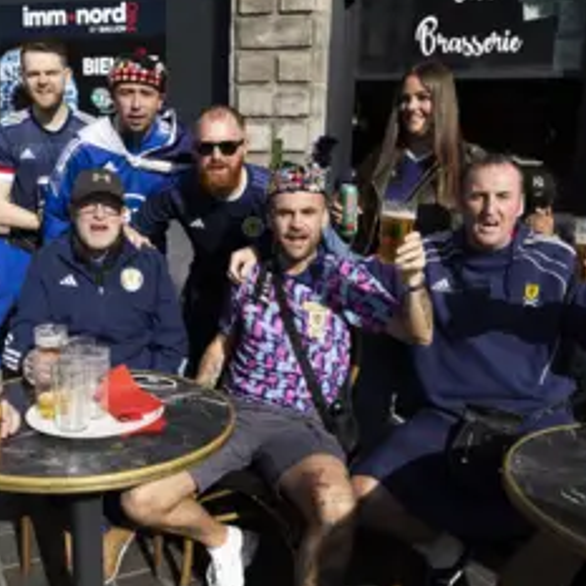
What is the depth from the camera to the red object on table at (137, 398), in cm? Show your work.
Edge pixels: (107, 374), (161, 427)
True size across the view ~ 25.7 cm
Size in pixels = sqrt((161 - 107)**2 + (427 - 374)**2) = 76 px
Focal length ~ 760 px
Distance from the camera = focal length * true size / size in pixels = 760 * 25.7 / 76 = 257.0 cm
